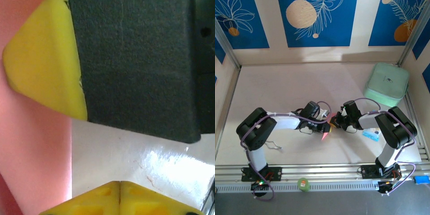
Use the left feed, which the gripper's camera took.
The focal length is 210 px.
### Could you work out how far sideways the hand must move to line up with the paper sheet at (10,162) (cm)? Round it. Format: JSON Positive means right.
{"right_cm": -4}

